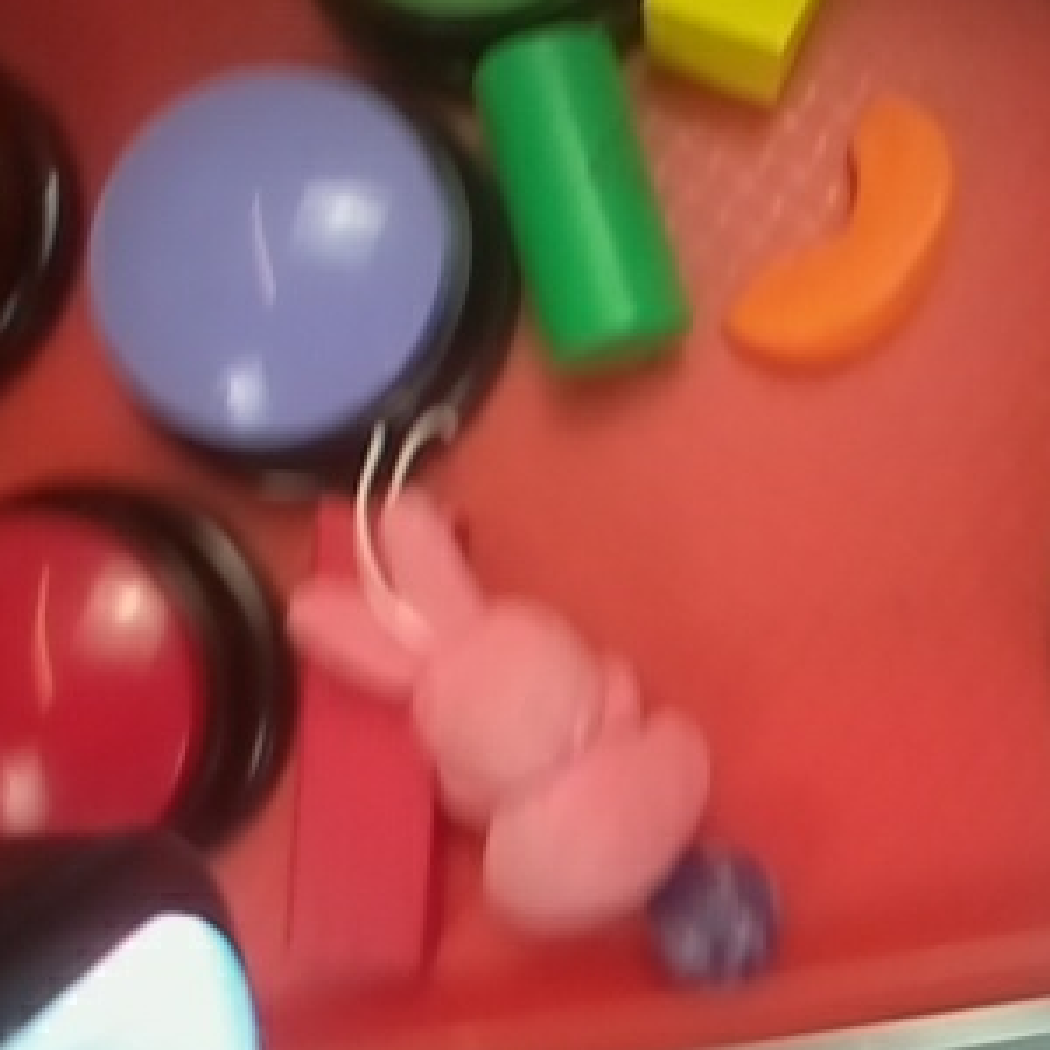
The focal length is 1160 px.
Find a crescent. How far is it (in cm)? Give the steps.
Pixel: (848, 239)
Opposite edges: (779, 364), (943, 129)
Size in pixels = √((943 − 779)² + (364 − 129)²) = 287 px
True size ≈ 5.9 cm
Distance from the camera = focal length × true size ÷ size in pixels = 1160 × 5.9 ÷ 287 = 23.8 cm
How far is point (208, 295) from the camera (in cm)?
21.3
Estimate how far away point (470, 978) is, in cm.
23.5
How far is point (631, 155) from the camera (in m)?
0.225
